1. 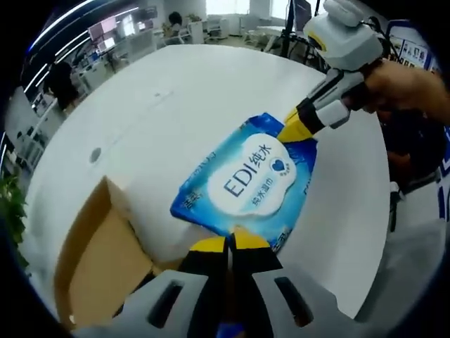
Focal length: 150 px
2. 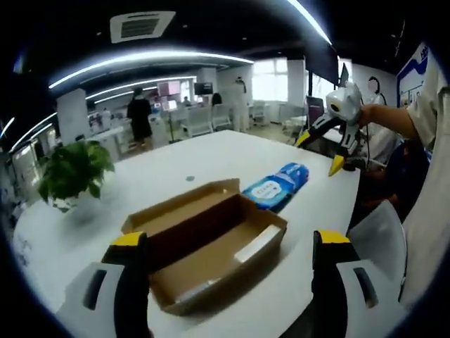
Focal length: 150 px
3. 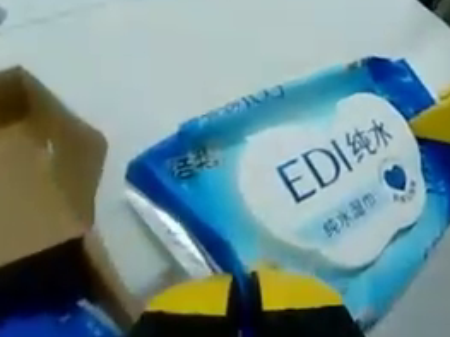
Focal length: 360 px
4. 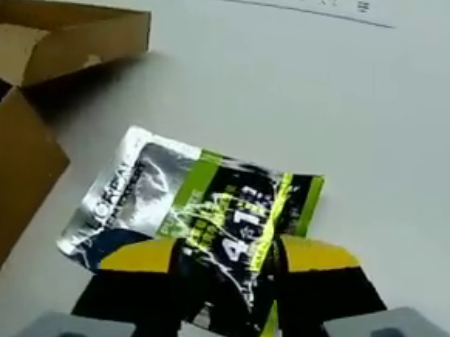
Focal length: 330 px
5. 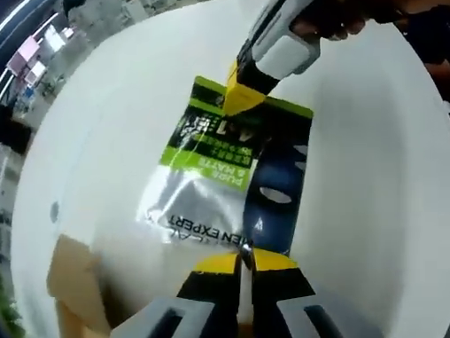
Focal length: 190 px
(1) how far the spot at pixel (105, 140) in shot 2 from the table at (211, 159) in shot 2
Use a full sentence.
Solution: In the real scene, the spot at pixel (105, 140) in shot 2 and the table at (211, 159) in shot 2 are separated by 2.689 m, point to point.
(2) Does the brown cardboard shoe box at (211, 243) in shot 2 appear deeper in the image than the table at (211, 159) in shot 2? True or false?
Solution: false
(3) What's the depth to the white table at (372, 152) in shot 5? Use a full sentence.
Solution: Relative to the camera, the white table at (372, 152) in shot 5 sits at a depth of 0.132 m.
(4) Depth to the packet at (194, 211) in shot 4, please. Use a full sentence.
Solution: The camera is separated from the packet at (194, 211) in shot 4 by 0.221 m.
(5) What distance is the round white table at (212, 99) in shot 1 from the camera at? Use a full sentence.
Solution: Along the camera's viewing axis, the round white table at (212, 99) in shot 1 is 0.288 m out.
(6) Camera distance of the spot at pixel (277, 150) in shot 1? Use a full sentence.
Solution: The distance from the camera to the spot at pixel (277, 150) in shot 1 is 0.169 m.
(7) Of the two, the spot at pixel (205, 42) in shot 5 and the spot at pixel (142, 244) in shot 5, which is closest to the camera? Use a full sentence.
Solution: Between the spot at pixel (205, 42) in shot 5 and the spot at pixel (142, 244) in shot 5, the one more in the foreground is the spot at pixel (142, 244) in shot 5.
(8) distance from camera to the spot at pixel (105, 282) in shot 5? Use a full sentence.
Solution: The range from the camera to the spot at pixel (105, 282) in shot 5 is 0.151 m.
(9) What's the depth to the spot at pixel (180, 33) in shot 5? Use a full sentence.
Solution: The estimated depth of the spot at pixel (180, 33) in shot 5 from the camera is 0.325 m.
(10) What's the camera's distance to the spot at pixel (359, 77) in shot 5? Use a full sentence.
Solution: From where the picture was taken, the spot at pixel (359, 77) in shot 5 is about 0.167 m away.
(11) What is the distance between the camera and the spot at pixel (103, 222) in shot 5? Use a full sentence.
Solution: Looking through the camera, the spot at pixel (103, 222) in shot 5 is about 0.181 m away.
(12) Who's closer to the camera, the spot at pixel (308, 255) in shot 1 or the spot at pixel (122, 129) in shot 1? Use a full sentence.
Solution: Of the two, the spot at pixel (308, 255) in shot 1 and the spot at pixel (122, 129) in shot 1, the one nearest the camera is the spot at pixel (308, 255) in shot 1.
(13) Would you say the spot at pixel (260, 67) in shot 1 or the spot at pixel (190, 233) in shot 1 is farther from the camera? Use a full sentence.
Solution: In terms of distance to the camera, between the spot at pixel (260, 67) in shot 1 and the spot at pixel (190, 233) in shot 1 the larger belongs to the spot at pixel (260, 67) in shot 1.
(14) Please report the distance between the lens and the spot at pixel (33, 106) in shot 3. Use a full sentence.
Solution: The camera's distance to the spot at pixel (33, 106) in shot 3 comes out to 0.214 m.
